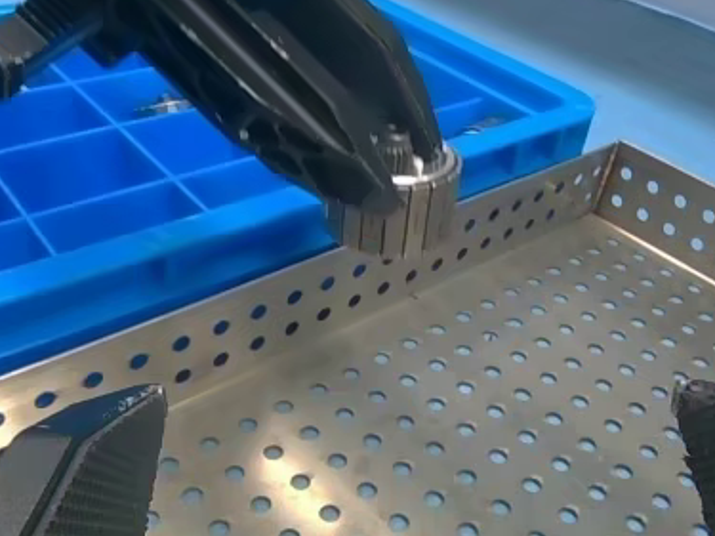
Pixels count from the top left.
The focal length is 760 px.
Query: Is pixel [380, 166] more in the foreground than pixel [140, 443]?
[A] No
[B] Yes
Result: A
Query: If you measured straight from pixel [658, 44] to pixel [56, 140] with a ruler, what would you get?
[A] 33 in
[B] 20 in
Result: B
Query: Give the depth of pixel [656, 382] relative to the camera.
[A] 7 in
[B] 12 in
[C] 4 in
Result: B
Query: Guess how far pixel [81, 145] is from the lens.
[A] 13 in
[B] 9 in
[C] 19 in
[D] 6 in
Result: A
